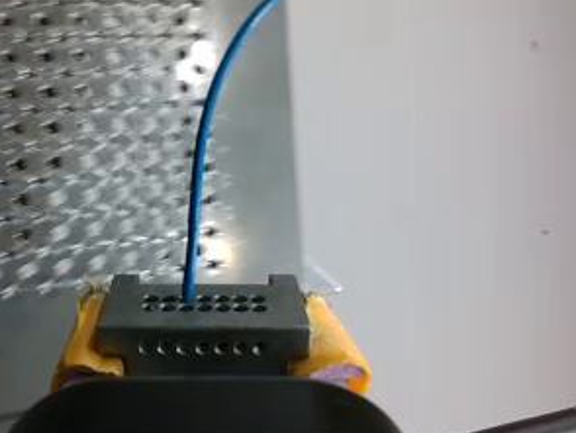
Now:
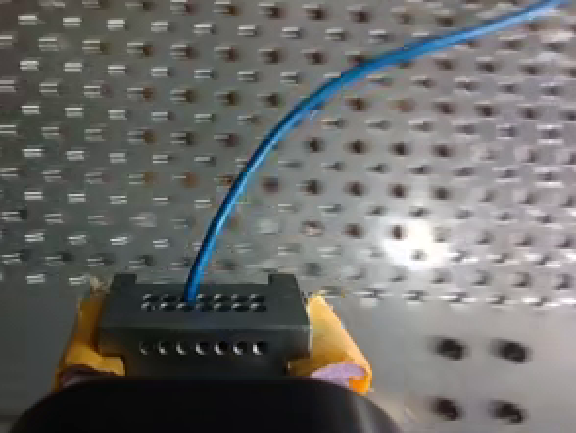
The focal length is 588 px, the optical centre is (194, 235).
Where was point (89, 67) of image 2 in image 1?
out of view
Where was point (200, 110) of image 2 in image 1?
out of view
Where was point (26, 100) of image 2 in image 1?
out of view
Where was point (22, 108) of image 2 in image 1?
out of view
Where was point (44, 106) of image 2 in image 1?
out of view
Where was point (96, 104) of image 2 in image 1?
out of view
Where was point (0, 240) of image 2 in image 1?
out of view
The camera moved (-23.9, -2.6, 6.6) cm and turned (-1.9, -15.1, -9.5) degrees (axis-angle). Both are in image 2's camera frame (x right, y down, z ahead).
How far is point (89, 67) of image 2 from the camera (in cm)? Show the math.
In image 1: out of view, so can't triangulate
Estimated depth ≈ 27.3 cm
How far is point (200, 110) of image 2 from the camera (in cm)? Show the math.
In image 1: out of view, so can't triangulate
Estimated depth ≈ 27.5 cm
